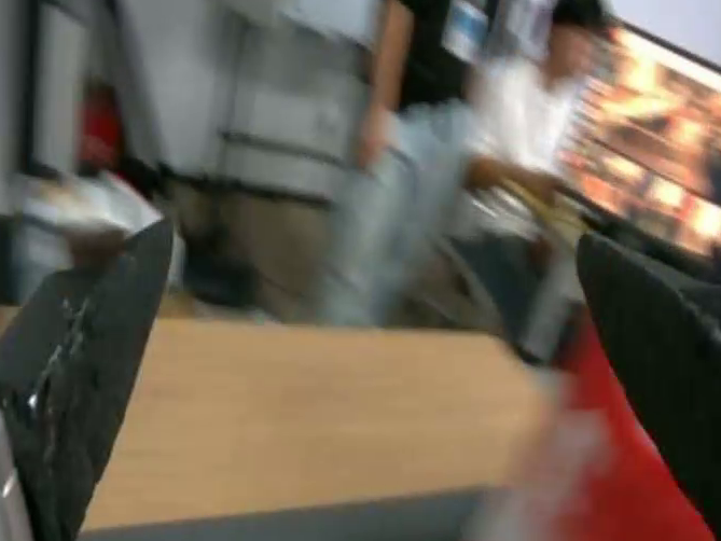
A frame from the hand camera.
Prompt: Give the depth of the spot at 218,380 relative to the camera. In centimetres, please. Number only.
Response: 64

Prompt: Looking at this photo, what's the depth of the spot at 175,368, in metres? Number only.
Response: 0.63

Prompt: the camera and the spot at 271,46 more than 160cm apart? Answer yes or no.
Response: yes

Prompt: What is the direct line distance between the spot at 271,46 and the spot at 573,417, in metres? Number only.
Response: 2.59

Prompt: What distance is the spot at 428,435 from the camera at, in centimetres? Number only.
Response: 73

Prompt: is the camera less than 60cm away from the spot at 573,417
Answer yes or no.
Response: yes

